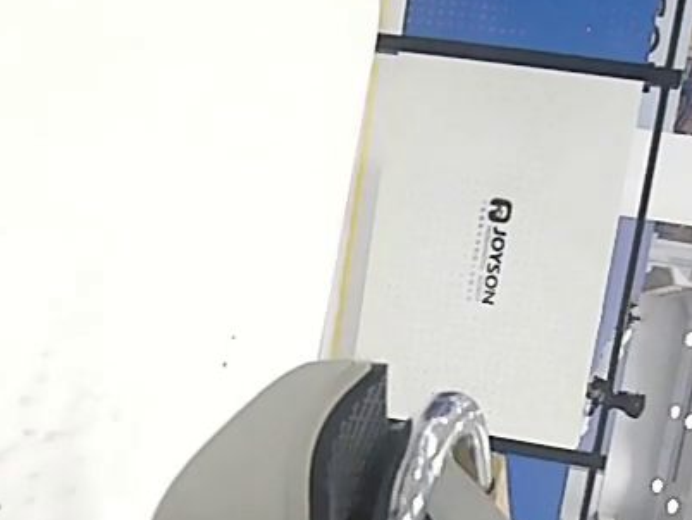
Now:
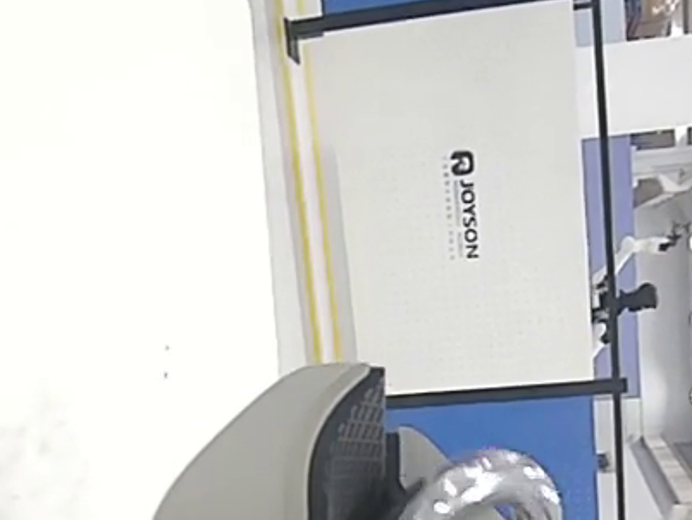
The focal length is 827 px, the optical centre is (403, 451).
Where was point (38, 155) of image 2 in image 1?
[181, 126]
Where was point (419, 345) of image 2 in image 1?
[416, 375]
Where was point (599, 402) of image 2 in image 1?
[574, 471]
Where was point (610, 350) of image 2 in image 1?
[596, 426]
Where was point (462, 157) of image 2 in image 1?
[501, 205]
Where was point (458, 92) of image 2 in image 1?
[512, 141]
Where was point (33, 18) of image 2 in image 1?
out of view
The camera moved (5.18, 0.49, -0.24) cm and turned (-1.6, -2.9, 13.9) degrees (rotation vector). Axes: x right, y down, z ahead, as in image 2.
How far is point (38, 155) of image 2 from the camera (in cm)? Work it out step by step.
In image 1: (181, 126)
Lens distortion: too large to triangulate
Estimated depth ~ 36.9 cm
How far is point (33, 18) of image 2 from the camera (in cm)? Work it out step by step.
In image 1: out of view, so can't triangulate
Estimated depth ~ 36.4 cm
